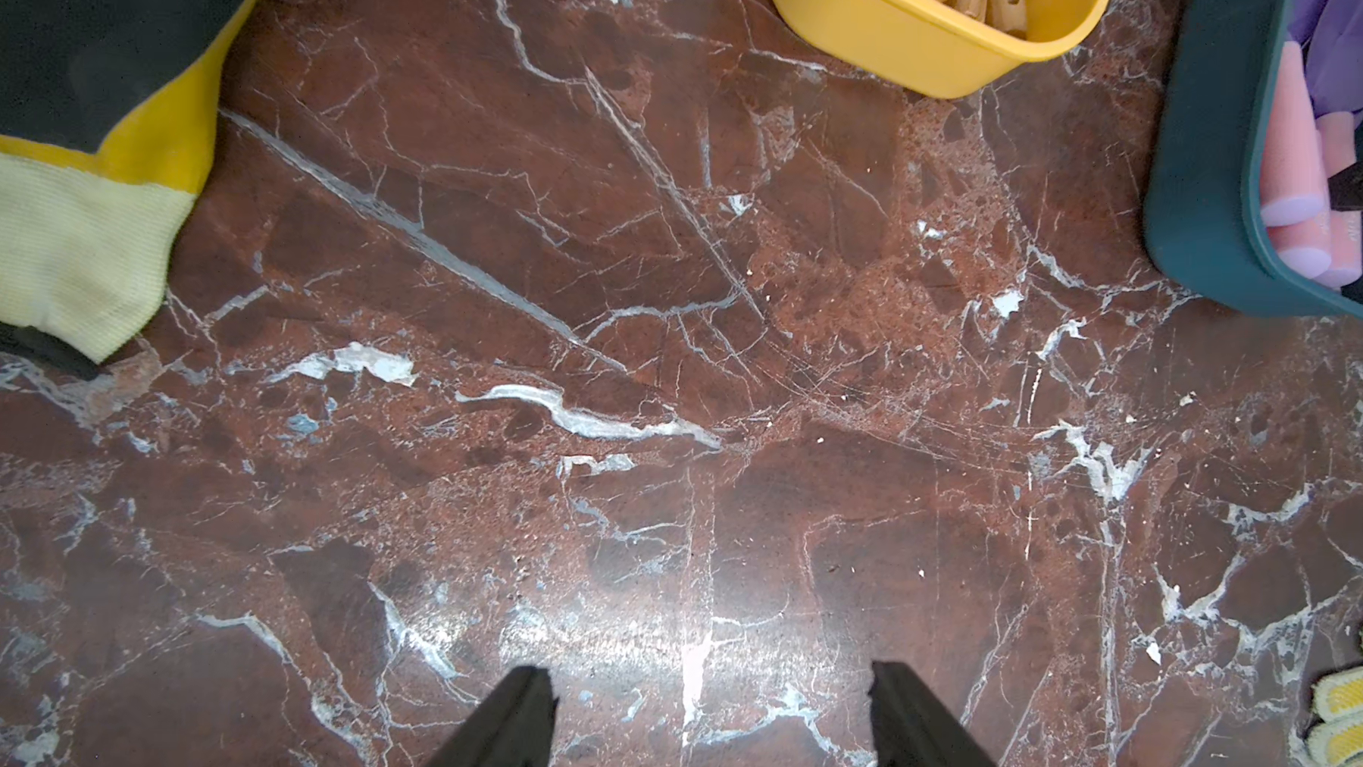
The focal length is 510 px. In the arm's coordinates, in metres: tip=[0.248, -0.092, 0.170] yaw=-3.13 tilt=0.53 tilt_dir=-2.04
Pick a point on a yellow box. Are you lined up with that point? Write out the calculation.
Yellow box: at (850, 8)
Spot straight below the gripper: (622, 510)
Offset right in the picture ≈ 0.095 m
Offset up in the picture ≈ 0.213 m
Picture right, in the arm's axes = (cos(yaw), sin(yaw)) = (cos(-3.13), sin(-3.13)) = (-1.000, -0.012)
Picture up, in the arm's axes = (-sin(yaw), cos(yaw)) = (0.012, -1.000)
Move = offset right × picture right + offset up × picture up = 0.095 × (-1.000, -0.012) + 0.213 × (0.012, -1.000) = (-0.092, -0.214) m
Target = tip + move = (0.248, -0.092) + (-0.092, -0.214) = (0.156, -0.306) m
Distance to move = √((-0.092)² + (-0.214)²) = 0.233 m
Lined up (within 0.02 m)? 0.233 ≥ 0.02, so no
